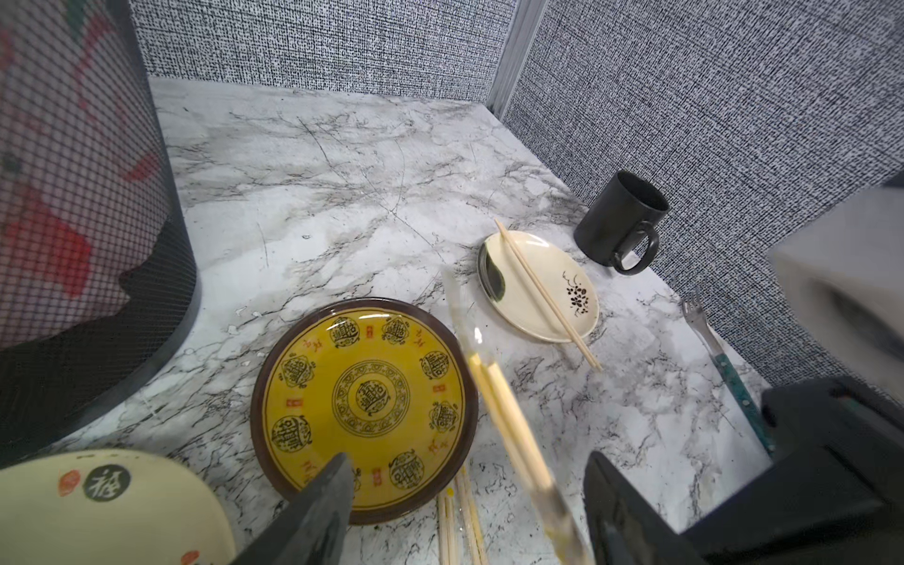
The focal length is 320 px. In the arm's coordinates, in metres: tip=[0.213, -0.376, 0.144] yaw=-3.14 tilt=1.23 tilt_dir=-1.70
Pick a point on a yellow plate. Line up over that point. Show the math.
Yellow plate: pixel (365, 389)
Going straight down, the gripper lands at: (386, 528)
Error right in the picture ≈ -0.028 m
Error up in the picture ≈ 0.075 m
Picture right, in the arm's axes = (cos(yaw), sin(yaw)) = (cos(-3.14), sin(-3.14)) = (-1.000, -0.002)
Picture up, in the arm's axes = (-sin(yaw), cos(yaw)) = (0.002, -1.000)
Move = error right · picture right + error up · picture up = -0.028 · (-1.000, -0.002) + 0.075 · (0.002, -1.000) = (0.028, -0.075) m
Goal = tip + move = (0.213, -0.376) + (0.028, -0.075) = (0.241, -0.451) m
Length of the move = √(0.028² + (-0.075)²) = 0.080 m
Already lined up (within 0.02 m)? 0.080 ≥ 0.02, so no
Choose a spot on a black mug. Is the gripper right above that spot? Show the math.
Black mug: pixel (626, 213)
Going straight down, the gripper lands at: (386, 528)
Error right in the picture ≈ 0.232 m
Error up in the picture ≈ 0.298 m
Picture right, in the arm's axes = (cos(yaw), sin(yaw)) = (cos(-3.14), sin(-3.14)) = (-1.000, -0.002)
Picture up, in the arm's axes = (-sin(yaw), cos(yaw)) = (0.002, -1.000)
Move = error right · picture right + error up · picture up = 0.232 · (-1.000, -0.002) + 0.298 · (0.002, -1.000) = (-0.231, -0.298) m
Goal = tip + move = (0.213, -0.376) + (-0.231, -0.298) = (-0.018, -0.674) m
Length of the move = √((-0.231)² + (-0.298)²) = 0.377 m
Lined up (within 0.02 m)? 0.377 ≥ 0.02, so no
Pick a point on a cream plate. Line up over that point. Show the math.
Cream plate: pixel (516, 299)
Going straight down, the gripper lands at: (386, 528)
Error right in the picture ≈ 0.104 m
Error up in the picture ≈ 0.187 m
Picture right, in the arm's axes = (cos(yaw), sin(yaw)) = (cos(-3.14), sin(-3.14)) = (-1.000, -0.002)
Picture up, in the arm's axes = (-sin(yaw), cos(yaw)) = (0.002, -1.000)
Move = error right · picture right + error up · picture up = 0.104 · (-1.000, -0.002) + 0.187 · (0.002, -1.000) = (-0.104, -0.187) m
Goal = tip + move = (0.213, -0.376) + (-0.104, -0.187) = (0.109, -0.563) m
Length of the move = √((-0.104)² + (-0.187)²) = 0.214 m
Already lined up (within 0.02 m)? 0.214 ≥ 0.02, so no
